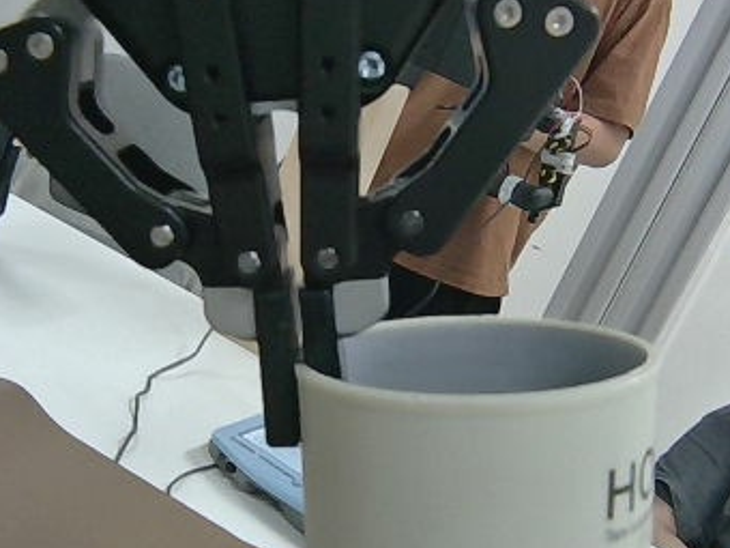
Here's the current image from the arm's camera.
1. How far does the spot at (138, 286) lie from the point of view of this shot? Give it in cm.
Close to 138 centimeters.
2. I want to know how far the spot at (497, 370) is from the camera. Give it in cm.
The spot at (497, 370) sits about 25 centimeters away.
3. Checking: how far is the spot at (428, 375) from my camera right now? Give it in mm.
That's 246 millimeters.
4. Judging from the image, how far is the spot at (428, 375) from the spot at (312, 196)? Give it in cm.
Roughly 7 centimeters in a straight line.
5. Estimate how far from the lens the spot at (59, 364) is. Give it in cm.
Close to 106 centimeters.
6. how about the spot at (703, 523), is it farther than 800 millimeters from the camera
Yes
